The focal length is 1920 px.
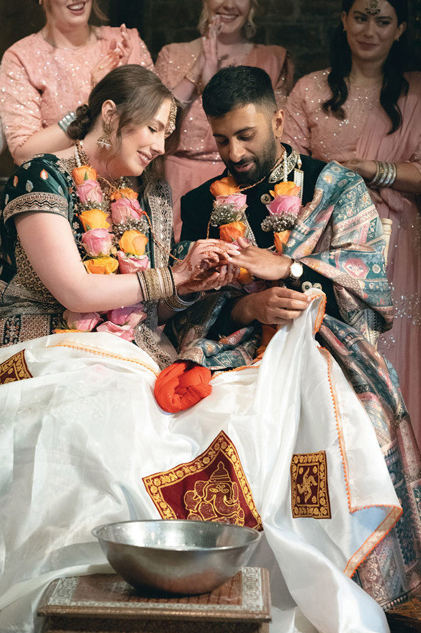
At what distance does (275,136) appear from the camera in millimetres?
6736

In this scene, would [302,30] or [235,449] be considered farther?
[302,30]

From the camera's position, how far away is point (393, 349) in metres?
8.79

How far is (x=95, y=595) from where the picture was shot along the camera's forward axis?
435 cm

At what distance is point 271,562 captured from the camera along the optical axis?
17.9ft

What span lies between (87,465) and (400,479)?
120 cm

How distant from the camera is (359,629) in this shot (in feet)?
16.5

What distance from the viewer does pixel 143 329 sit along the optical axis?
6400 millimetres

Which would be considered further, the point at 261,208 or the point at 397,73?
the point at 397,73

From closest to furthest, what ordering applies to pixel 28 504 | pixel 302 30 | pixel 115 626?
1. pixel 115 626
2. pixel 28 504
3. pixel 302 30

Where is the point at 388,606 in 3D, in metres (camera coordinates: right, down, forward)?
(0.51, 0.84, 5.55)

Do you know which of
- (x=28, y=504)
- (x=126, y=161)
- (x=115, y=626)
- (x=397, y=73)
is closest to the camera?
(x=115, y=626)

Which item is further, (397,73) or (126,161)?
(397,73)

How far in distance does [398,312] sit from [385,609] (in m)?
3.48

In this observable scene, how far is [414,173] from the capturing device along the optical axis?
28.2ft

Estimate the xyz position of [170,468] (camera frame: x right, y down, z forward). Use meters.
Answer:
(-0.11, 0.42, 5.35)

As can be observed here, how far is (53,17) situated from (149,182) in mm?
2359

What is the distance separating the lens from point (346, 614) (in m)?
5.03

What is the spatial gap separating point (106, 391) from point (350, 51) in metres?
4.08

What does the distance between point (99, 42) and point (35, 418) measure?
4.08m

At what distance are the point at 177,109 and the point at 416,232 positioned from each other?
2582 mm

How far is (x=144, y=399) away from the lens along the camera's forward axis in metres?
5.49

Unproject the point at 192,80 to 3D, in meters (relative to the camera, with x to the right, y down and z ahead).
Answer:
(-0.08, -1.10, 8.99)
